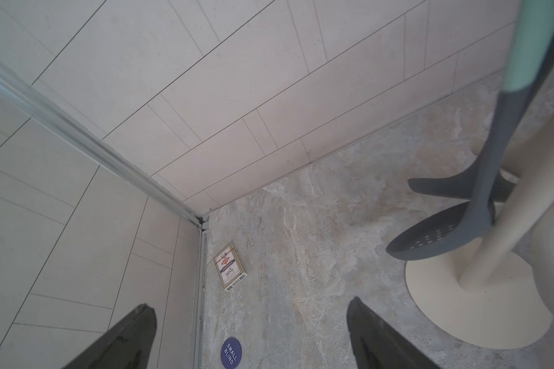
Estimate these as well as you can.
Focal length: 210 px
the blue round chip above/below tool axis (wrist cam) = 34.9cm down
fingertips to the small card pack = 40.6cm
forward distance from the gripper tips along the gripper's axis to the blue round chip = 16.6cm
